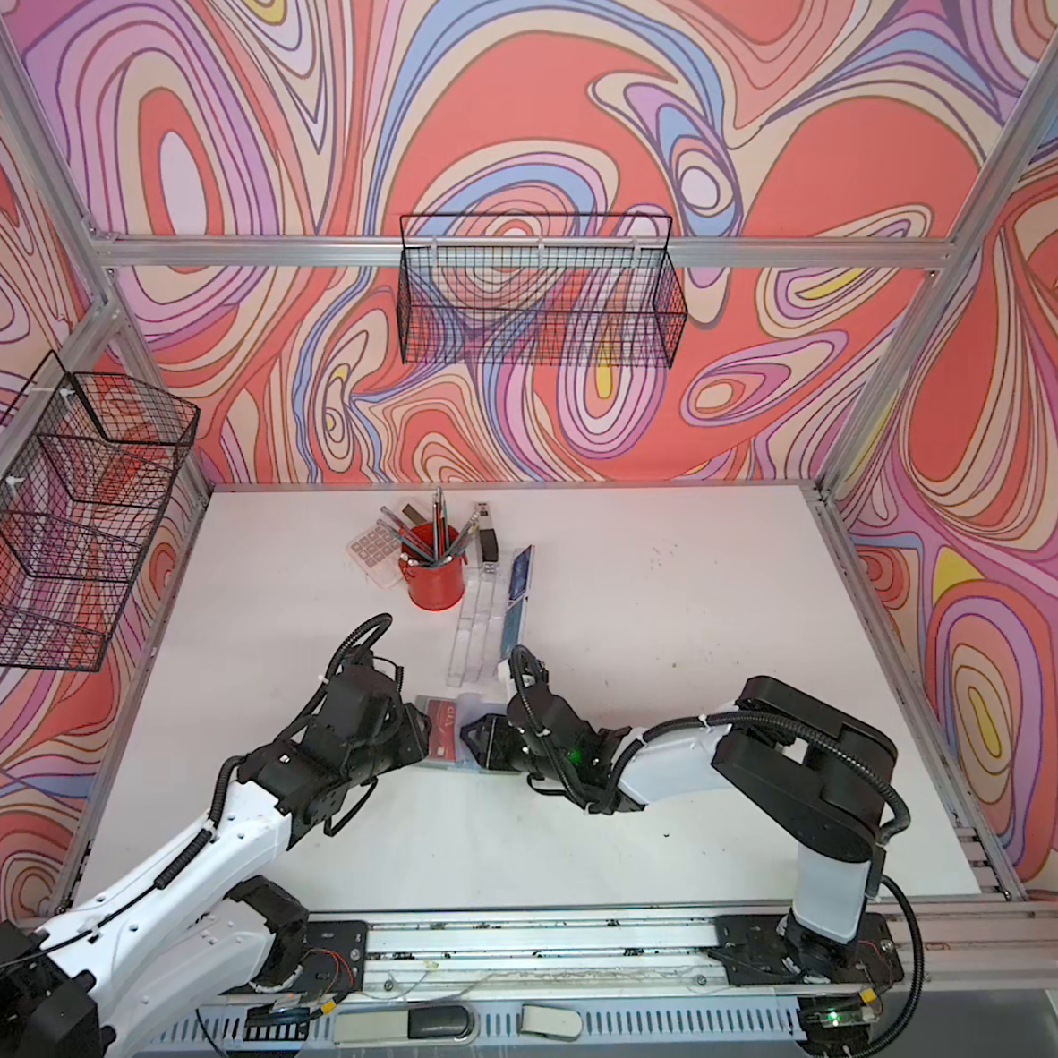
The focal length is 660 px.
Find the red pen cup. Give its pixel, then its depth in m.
(432, 566), 1.005 m
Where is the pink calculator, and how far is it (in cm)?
(377, 549), 112.2 cm
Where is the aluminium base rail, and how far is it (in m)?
(842, 978), 0.662 m
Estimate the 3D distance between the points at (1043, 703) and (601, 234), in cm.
82.9
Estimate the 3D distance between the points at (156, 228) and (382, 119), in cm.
35.4
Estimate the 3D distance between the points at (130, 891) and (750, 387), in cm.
110.8
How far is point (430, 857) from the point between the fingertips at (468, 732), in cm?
16.5
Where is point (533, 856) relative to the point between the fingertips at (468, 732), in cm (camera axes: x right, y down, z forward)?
8.4, 13.0, -8.7
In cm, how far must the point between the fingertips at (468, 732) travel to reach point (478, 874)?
17.9
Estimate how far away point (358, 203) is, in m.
0.906
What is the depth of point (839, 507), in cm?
127.5
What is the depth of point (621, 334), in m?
1.056
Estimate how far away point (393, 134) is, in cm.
84.4
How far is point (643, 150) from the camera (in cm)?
86.6
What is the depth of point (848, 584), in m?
1.122
